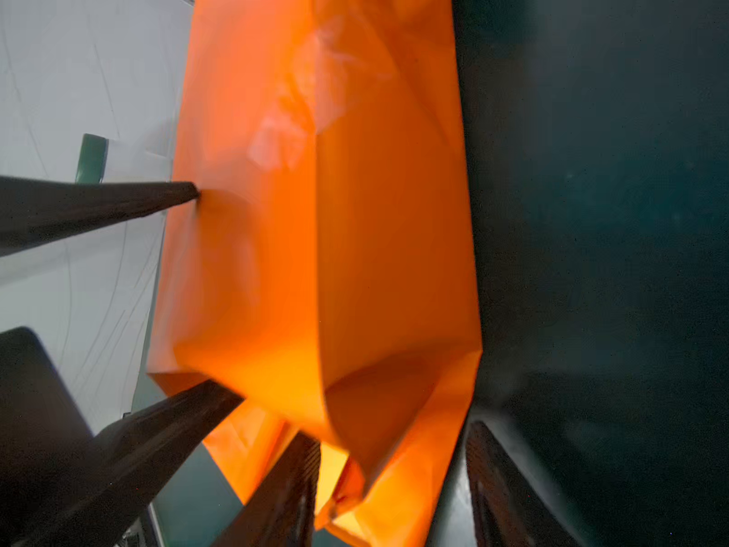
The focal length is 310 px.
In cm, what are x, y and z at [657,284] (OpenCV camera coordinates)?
(7.9, 0.3, 7.6)

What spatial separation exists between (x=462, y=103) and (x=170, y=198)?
12.5 cm

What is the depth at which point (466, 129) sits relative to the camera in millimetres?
126

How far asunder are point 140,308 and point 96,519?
556 millimetres

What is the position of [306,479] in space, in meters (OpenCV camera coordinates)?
(-0.015, 0.050, 0.082)

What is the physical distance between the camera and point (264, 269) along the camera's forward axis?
7.5cm

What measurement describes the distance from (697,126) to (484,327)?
0.080 metres

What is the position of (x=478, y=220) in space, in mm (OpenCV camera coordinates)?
(46, -20, 117)

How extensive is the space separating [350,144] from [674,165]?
8.8cm

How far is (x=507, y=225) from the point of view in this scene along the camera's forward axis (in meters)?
0.109

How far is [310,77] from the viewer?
2.83 inches

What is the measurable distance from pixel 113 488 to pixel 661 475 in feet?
0.493

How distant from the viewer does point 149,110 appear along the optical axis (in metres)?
0.550

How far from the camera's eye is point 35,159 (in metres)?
0.479

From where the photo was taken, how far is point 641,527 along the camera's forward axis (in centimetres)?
7.5

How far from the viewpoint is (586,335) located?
8.7 centimetres

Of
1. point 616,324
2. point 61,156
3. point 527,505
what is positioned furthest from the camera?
point 61,156

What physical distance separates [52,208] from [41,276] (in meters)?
0.530

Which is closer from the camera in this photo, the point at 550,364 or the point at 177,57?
the point at 550,364

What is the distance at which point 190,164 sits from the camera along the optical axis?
0.141m

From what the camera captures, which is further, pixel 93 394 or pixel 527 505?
pixel 93 394

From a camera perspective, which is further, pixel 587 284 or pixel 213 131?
pixel 213 131

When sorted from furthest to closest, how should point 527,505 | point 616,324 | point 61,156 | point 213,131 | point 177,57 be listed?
1. point 177,57
2. point 61,156
3. point 213,131
4. point 616,324
5. point 527,505
